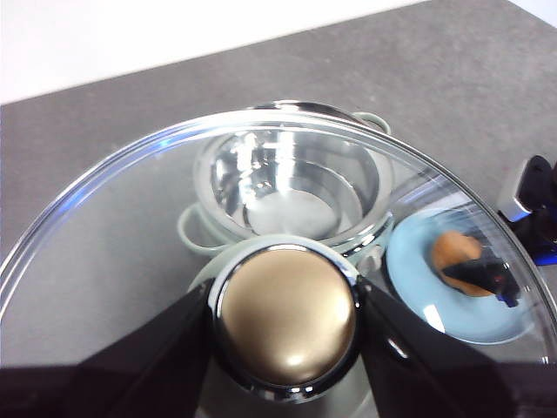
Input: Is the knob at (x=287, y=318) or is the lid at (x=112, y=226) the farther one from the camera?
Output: The lid is further.
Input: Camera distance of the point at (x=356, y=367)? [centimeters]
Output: 12.3 cm, roughly.
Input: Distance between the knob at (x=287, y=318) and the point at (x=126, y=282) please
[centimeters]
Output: I get 46.4 cm.
